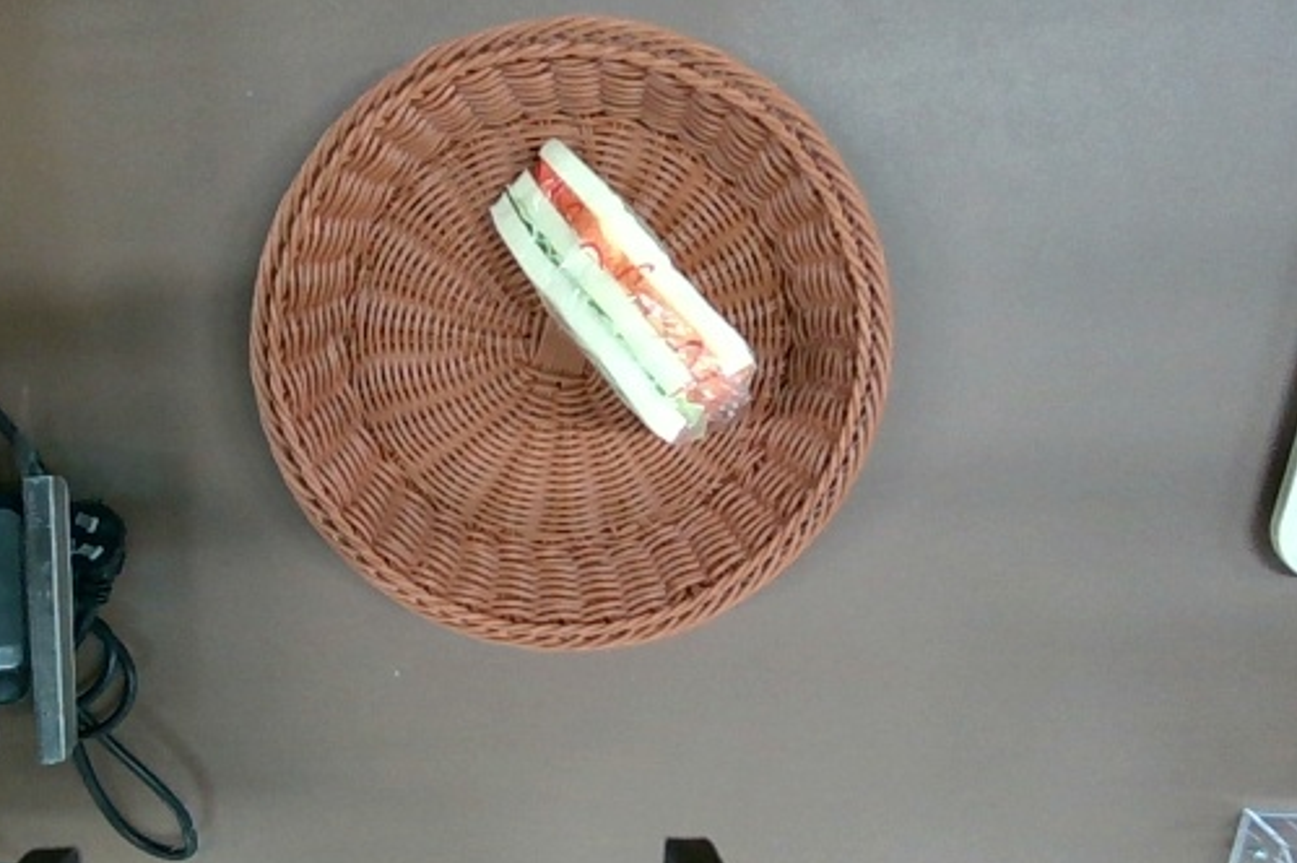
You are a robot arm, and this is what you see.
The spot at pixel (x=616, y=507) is 1.6 centimeters above the tabletop.
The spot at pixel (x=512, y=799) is 0.0 centimeters above the tabletop.
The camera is 51.7 centimeters above the tabletop.
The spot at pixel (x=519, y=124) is 1.8 centimeters above the tabletop.
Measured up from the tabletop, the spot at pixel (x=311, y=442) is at 4.7 centimeters.
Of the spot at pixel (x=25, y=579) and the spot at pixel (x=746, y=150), the spot at pixel (x=746, y=150) is lower.
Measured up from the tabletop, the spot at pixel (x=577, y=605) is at 4.6 centimeters.
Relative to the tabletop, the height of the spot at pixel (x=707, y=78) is 6.4 centimeters.
